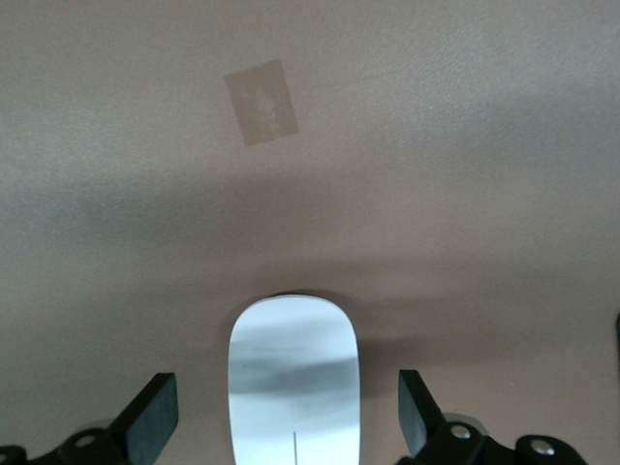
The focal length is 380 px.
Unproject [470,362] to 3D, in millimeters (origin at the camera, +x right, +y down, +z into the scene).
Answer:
(76, 61, 179)

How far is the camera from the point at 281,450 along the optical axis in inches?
6.76

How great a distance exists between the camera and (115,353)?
17.9 centimetres

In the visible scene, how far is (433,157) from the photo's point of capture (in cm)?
15.9

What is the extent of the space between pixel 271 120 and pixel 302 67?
0.03 meters

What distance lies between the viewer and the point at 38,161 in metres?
0.16

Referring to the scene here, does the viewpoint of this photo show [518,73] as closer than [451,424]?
No

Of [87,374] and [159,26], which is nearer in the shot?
[159,26]

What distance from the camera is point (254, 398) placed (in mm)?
169

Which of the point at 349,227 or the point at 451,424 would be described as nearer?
the point at 451,424

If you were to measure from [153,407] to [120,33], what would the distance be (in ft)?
0.47

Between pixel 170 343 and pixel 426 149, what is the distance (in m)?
0.15

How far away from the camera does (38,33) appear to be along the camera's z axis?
0.15 m

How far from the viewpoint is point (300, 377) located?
167mm

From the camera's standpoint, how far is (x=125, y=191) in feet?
0.53

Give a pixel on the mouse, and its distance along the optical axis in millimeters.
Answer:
(293, 383), 167 millimeters

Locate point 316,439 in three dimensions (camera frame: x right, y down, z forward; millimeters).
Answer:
(1, 92, 170)
